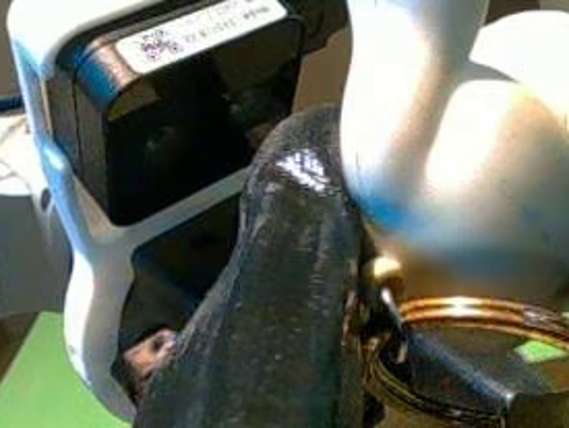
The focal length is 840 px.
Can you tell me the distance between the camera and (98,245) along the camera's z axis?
18.7 centimetres

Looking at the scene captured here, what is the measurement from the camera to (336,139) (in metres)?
0.080

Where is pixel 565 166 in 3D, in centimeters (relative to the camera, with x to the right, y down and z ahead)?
(2.6, -0.4, 7.5)

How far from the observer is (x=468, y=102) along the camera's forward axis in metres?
0.075

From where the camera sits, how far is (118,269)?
19.1cm

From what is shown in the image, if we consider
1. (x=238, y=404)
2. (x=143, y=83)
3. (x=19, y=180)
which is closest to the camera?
(x=238, y=404)

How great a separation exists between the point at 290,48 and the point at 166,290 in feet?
0.195

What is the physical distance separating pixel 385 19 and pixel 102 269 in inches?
4.98

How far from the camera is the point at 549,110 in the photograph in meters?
0.076

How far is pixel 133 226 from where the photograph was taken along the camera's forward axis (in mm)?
186

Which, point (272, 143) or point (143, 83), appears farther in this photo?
point (143, 83)

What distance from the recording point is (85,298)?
19.5cm

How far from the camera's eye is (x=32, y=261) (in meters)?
0.262

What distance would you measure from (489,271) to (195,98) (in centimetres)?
9.6

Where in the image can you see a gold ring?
(470, 340)

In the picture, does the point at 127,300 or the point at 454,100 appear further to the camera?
the point at 127,300

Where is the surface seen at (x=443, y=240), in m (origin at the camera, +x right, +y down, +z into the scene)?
(0.014, 0.002, 0.075)

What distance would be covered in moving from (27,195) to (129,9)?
111mm
